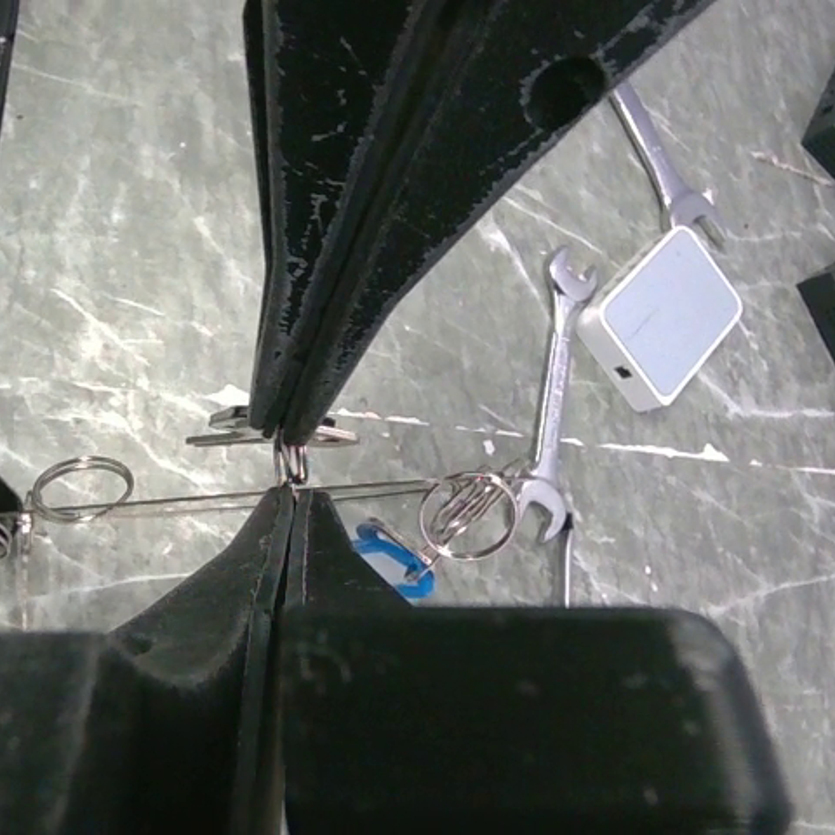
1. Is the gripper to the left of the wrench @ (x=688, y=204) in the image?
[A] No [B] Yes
[B]
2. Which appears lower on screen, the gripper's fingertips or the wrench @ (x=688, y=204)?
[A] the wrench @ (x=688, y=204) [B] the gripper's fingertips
[B]
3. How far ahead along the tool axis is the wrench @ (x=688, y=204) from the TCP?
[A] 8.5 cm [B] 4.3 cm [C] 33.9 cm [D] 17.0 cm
[C]
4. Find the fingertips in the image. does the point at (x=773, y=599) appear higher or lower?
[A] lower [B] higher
[A]
